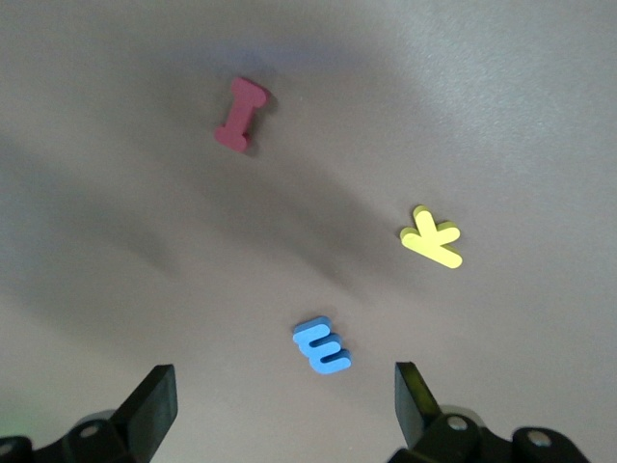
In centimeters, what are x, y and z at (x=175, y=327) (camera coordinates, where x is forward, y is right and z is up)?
(23.6, -8.5, -6.0)

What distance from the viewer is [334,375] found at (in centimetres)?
23.8

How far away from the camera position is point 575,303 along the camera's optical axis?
198 millimetres

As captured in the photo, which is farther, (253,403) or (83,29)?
(253,403)

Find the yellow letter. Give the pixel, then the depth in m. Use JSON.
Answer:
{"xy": [433, 237], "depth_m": 0.184}

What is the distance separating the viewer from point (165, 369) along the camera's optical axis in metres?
0.14

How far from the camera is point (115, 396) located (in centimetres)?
27.2

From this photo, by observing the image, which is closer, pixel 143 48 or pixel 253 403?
pixel 143 48

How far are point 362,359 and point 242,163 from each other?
0.452 feet

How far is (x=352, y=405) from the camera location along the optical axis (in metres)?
0.25

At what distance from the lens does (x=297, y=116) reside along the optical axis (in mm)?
174

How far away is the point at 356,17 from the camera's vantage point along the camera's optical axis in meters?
0.15

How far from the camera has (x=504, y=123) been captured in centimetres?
16.6

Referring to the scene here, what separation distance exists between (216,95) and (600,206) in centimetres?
18.9

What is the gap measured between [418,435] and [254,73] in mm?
157

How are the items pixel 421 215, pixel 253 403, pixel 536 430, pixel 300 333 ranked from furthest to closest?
1. pixel 253 403
2. pixel 300 333
3. pixel 421 215
4. pixel 536 430

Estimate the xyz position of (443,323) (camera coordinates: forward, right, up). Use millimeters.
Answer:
(213, 76, -52)

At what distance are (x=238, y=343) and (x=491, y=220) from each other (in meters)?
0.16
